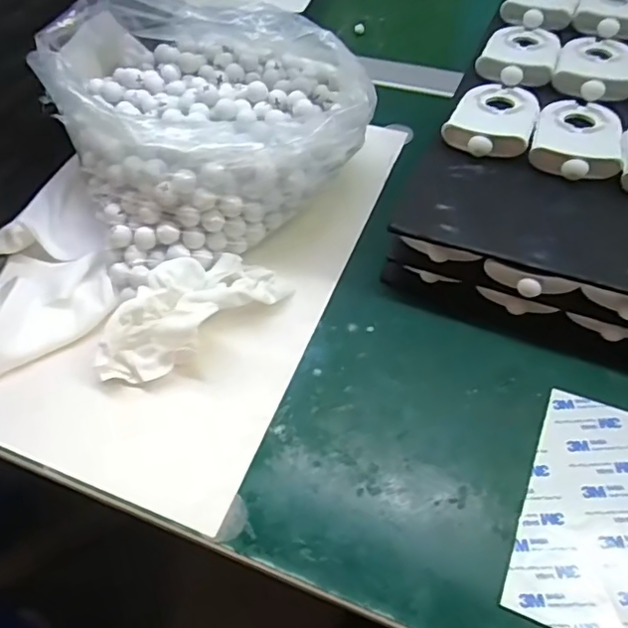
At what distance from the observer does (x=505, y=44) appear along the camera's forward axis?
481mm

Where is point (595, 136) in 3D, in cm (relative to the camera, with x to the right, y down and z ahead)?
(20.1, -12.6, 40.7)

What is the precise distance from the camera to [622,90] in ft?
1.426

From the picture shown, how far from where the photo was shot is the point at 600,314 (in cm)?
36.2

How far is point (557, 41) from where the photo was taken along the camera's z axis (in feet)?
1.593

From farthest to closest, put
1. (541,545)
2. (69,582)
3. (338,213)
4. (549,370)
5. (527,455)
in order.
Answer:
(69,582) > (338,213) > (549,370) > (527,455) > (541,545)

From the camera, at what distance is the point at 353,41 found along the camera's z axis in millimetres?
653

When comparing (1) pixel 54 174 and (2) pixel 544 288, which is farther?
(1) pixel 54 174

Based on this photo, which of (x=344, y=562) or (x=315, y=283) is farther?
(x=315, y=283)

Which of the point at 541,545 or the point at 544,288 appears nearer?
the point at 541,545

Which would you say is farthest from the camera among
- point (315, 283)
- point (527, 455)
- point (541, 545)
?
point (315, 283)

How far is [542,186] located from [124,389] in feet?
1.029

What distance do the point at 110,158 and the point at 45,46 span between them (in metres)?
0.131

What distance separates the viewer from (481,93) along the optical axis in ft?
1.465

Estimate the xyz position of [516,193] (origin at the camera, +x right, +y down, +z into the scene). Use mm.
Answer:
(136, -81, 383)

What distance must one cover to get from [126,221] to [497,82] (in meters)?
0.309

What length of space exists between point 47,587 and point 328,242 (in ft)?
3.021

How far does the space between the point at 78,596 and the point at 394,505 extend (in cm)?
92.9

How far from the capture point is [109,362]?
37.5cm

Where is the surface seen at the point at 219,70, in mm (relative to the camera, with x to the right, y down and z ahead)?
(-81, -207, 485)

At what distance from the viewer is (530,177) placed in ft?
1.285

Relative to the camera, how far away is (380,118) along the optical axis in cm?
53.2

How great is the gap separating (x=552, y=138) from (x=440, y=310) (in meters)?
0.148
